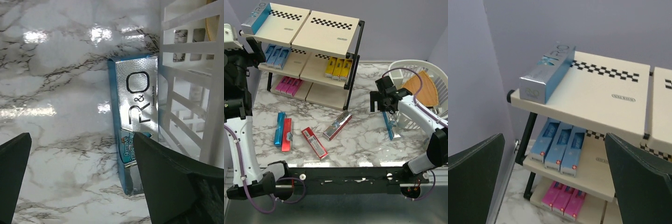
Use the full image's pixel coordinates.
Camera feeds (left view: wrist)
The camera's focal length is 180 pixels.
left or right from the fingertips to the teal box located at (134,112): Right.
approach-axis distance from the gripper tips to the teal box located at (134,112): 0.06 meters.
